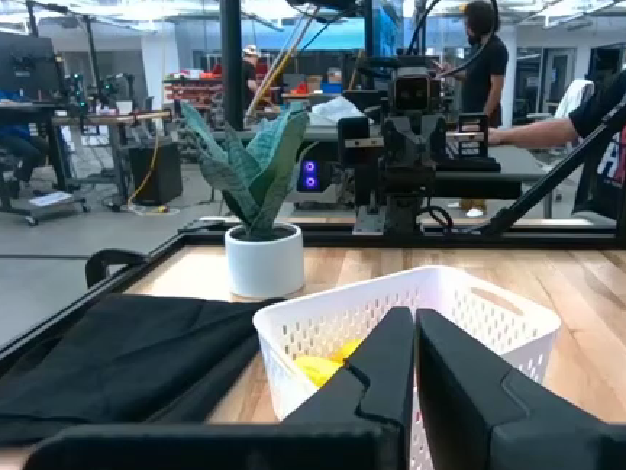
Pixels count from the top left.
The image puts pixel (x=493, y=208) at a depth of 102.7 centimetres.
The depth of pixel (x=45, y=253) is 333.5 centimetres.
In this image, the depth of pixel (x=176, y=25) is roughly 497.5 centimetres.
